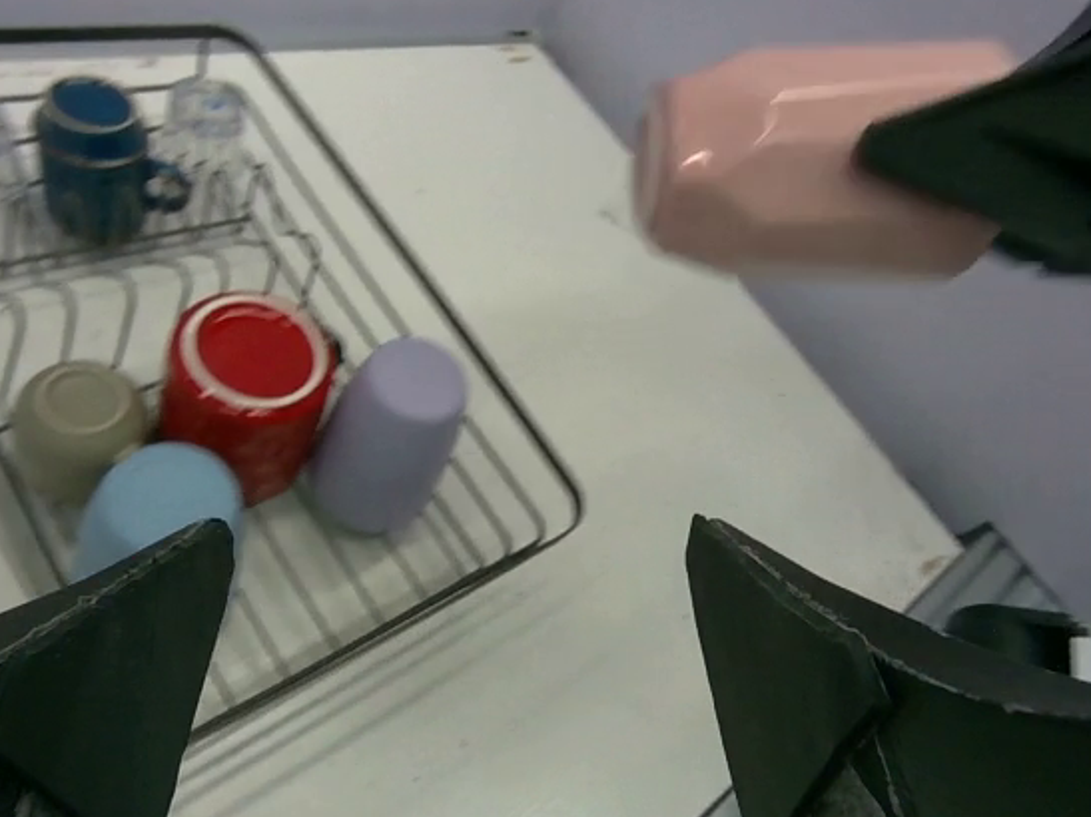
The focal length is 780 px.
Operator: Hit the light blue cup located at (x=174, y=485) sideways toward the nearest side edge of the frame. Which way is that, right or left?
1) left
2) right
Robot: 1)
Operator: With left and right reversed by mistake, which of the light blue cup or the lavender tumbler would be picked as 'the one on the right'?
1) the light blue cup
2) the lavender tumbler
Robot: 1)
